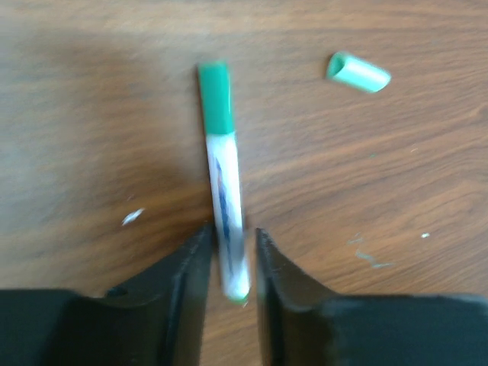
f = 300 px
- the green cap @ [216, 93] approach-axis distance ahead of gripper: 2.7 cm
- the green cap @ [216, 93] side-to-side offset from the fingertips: Left 0.5 cm
